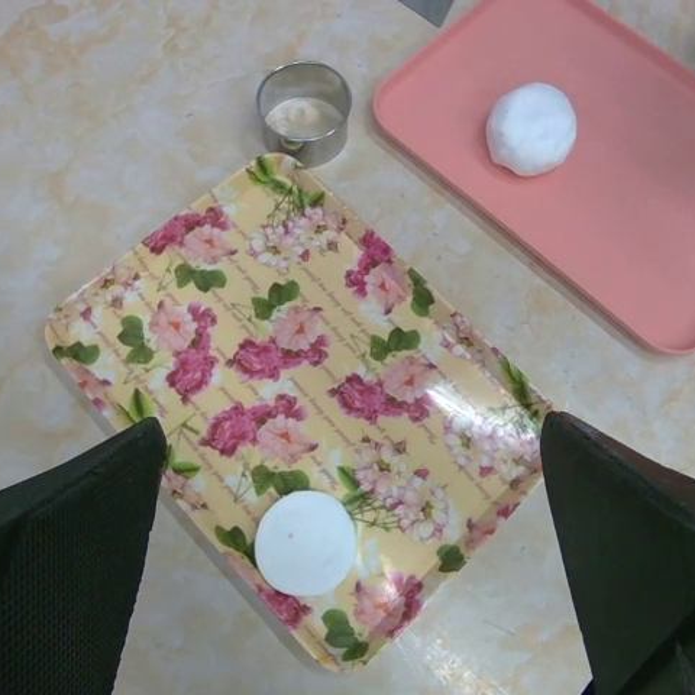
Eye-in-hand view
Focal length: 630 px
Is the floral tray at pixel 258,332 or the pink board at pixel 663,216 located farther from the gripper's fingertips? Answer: pink board
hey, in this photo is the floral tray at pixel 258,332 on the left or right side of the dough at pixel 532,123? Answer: left
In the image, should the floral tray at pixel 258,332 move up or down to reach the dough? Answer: up
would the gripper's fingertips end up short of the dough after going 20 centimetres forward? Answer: yep
